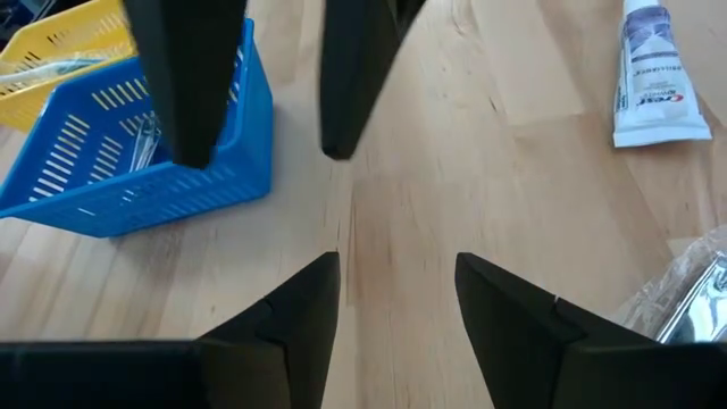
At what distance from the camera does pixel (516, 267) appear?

around 16.7 cm

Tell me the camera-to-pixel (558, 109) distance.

around 20.5 cm

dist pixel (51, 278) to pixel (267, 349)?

around 26.8 cm

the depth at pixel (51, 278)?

around 24.0 cm

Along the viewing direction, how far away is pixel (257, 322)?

around 6.6 cm

